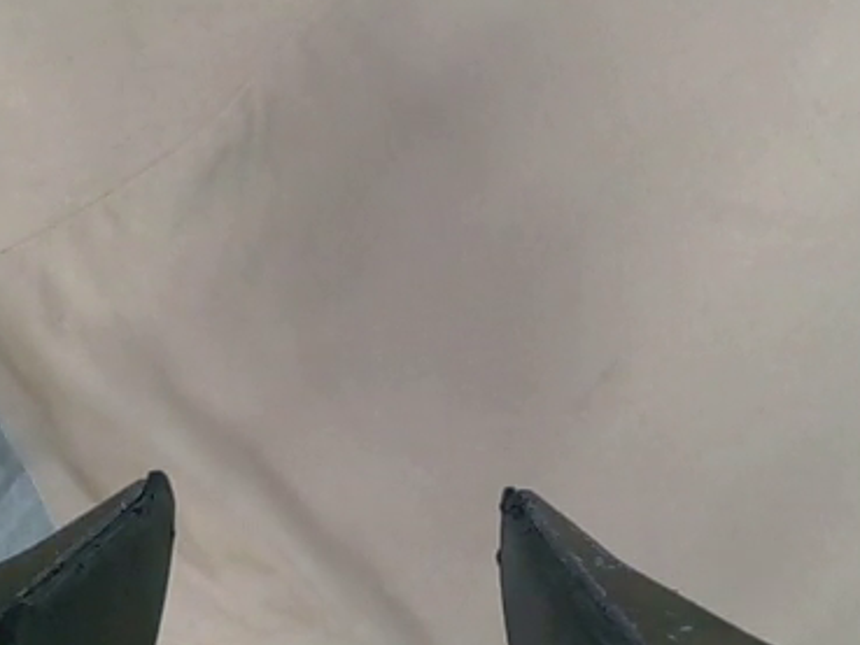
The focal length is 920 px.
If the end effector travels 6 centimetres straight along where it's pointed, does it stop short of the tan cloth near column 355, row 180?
Yep.
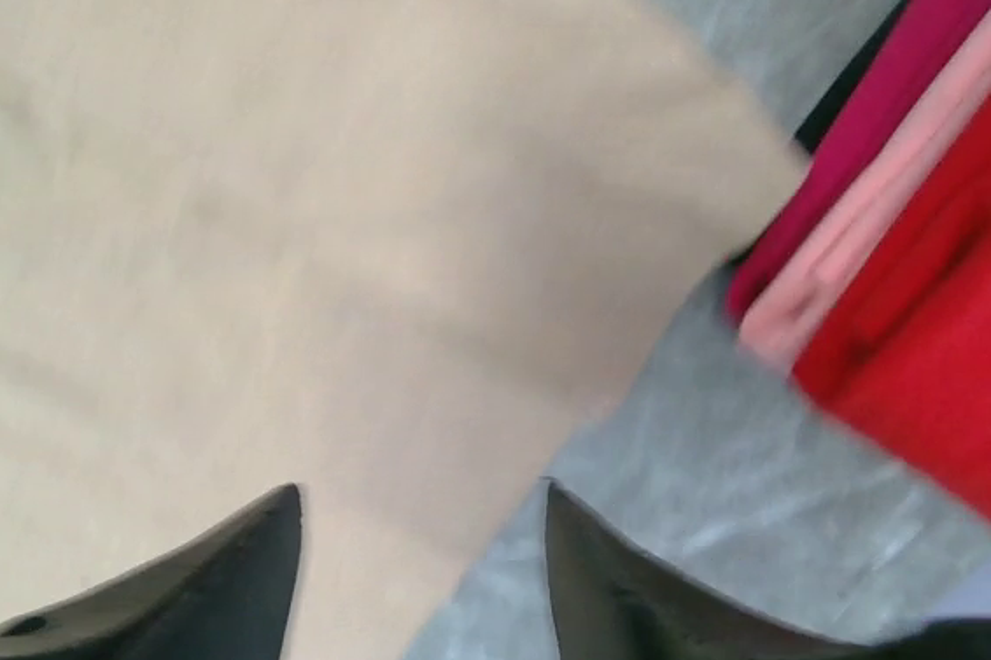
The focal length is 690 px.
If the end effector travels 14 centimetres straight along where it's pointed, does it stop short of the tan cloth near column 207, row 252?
Nope.
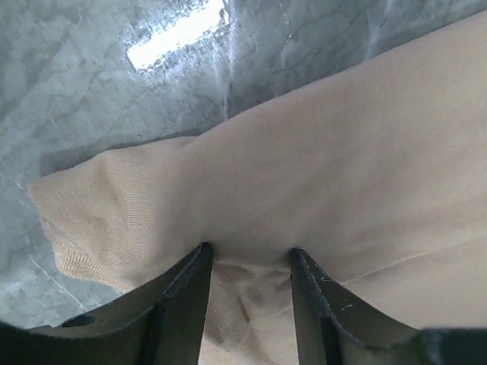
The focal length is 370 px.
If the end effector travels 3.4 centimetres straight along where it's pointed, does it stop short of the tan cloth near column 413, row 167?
Nope.
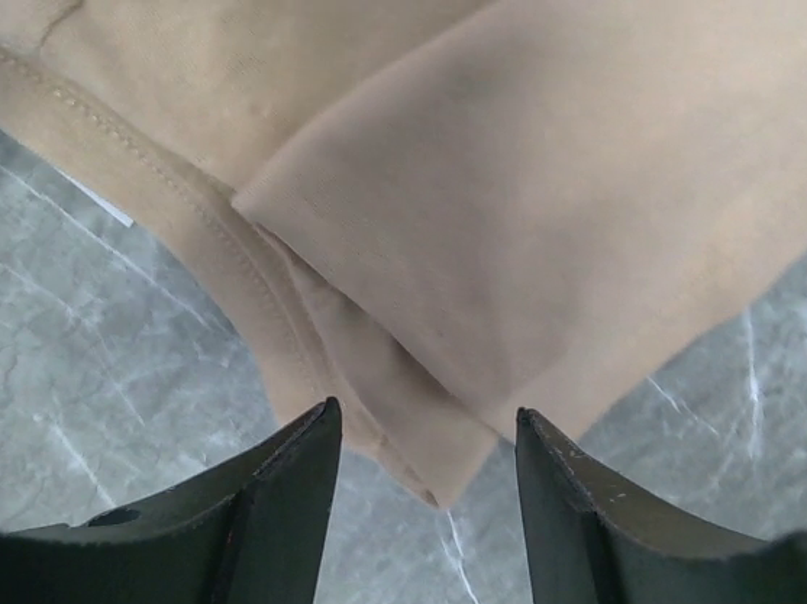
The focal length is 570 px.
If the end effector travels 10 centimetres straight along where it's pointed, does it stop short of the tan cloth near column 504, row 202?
Nope.
